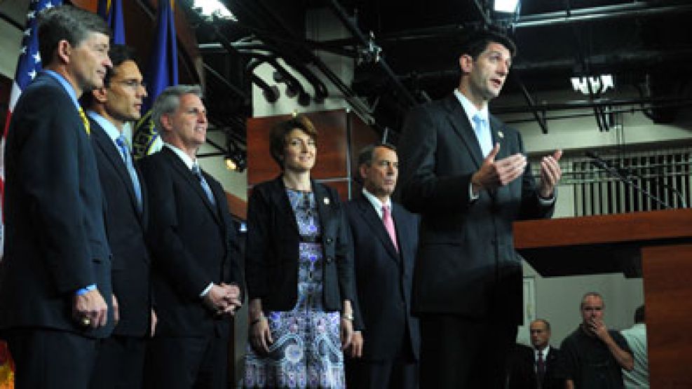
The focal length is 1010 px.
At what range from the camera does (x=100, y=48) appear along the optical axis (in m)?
2.65

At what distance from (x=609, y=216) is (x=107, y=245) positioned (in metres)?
1.28

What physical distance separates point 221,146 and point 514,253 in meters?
12.1

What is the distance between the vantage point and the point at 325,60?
34.7 feet

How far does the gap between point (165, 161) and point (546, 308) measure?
10.1 meters

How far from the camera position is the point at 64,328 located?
2332 millimetres

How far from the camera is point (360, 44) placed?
30.5ft

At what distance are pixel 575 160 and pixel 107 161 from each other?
10877 millimetres

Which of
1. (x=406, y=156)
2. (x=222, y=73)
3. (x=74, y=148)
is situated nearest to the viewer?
(x=74, y=148)

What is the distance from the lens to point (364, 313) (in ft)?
16.0

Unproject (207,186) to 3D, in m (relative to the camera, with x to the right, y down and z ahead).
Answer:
(-0.53, -0.03, 3.84)

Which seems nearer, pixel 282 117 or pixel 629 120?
pixel 282 117

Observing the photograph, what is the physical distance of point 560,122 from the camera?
43.7ft

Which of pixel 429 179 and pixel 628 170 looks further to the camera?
pixel 628 170

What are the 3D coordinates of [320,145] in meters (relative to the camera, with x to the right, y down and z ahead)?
(-0.25, -0.48, 9.81)

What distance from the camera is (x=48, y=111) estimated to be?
8.04 feet

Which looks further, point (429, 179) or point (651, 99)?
point (651, 99)

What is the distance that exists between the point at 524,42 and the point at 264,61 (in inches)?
123

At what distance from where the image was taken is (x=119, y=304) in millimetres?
2973

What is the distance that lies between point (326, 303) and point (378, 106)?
27.5 feet

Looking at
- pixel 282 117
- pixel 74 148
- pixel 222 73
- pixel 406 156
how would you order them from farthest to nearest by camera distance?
pixel 222 73 > pixel 282 117 > pixel 406 156 > pixel 74 148

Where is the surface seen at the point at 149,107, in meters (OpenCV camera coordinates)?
(-0.93, -0.41, 4.80)

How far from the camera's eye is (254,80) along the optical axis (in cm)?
1003
